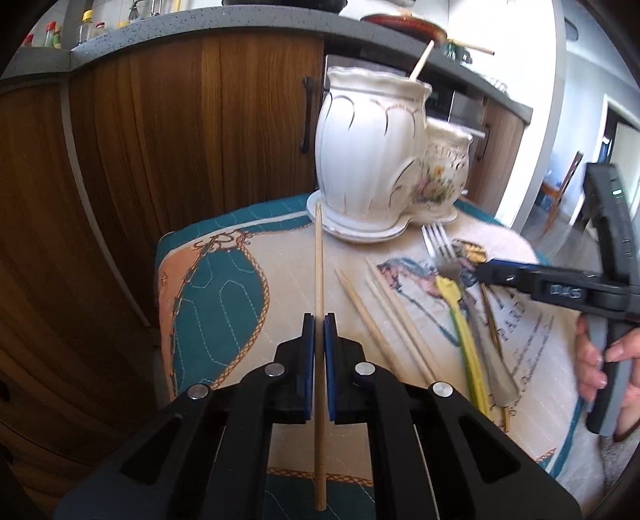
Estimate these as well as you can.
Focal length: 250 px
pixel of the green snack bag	no green snack bag in this image
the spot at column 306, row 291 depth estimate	181mm
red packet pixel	no red packet in this image
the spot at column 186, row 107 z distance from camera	304mm
